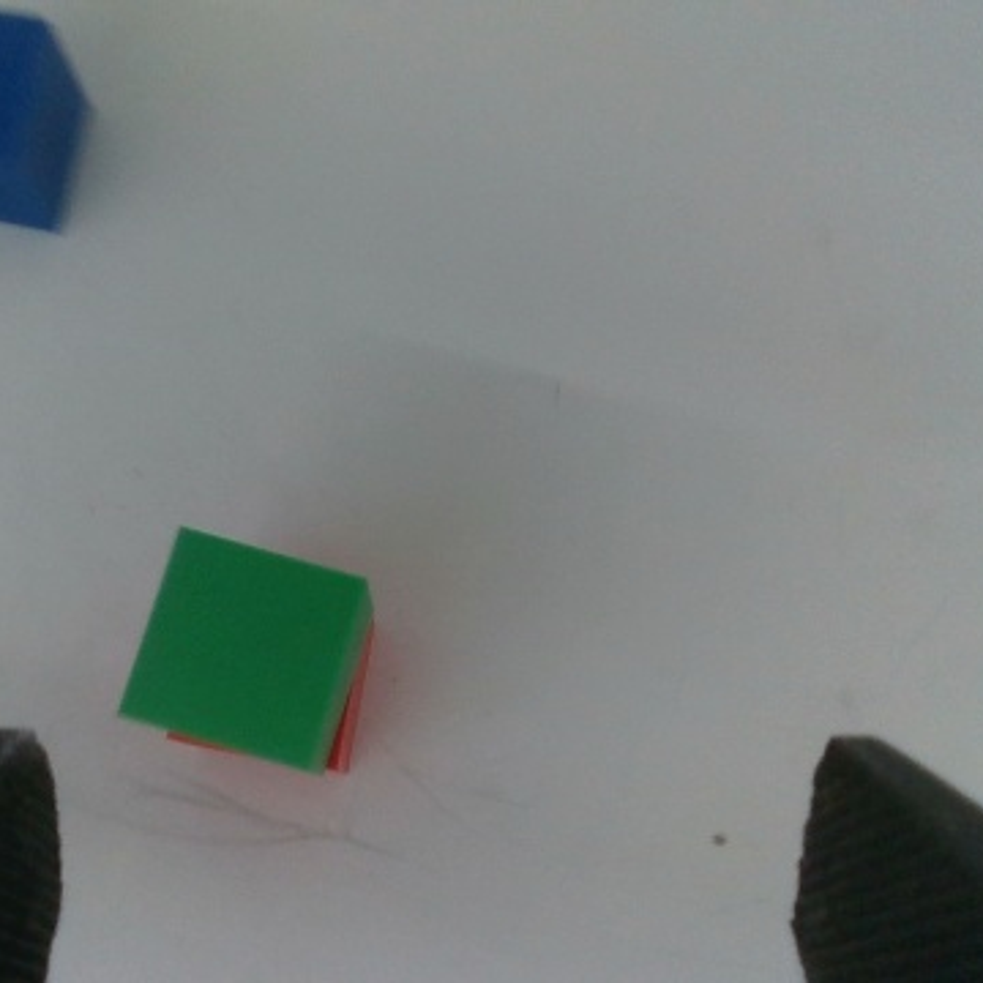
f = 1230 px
Question: How far is the fingertip position from the green cube in inches? Answer in JSON.
Answer: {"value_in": 7.5}

